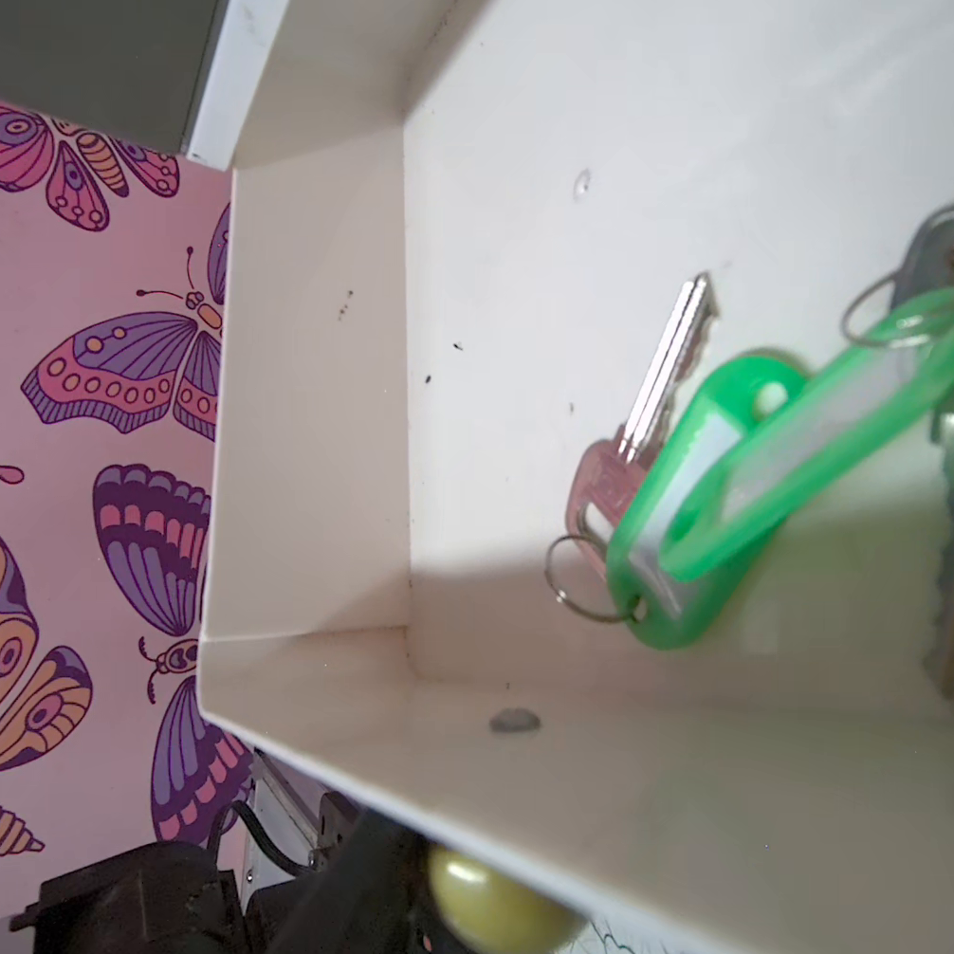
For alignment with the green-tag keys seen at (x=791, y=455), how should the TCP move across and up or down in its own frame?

right: 3.3 centimeters; up: 4.4 centimeters

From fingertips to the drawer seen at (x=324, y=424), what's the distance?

about 12.5 centimeters

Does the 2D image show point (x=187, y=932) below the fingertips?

yes

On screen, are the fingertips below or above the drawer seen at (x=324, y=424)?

below

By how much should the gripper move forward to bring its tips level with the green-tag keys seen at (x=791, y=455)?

about 1.8 centimeters

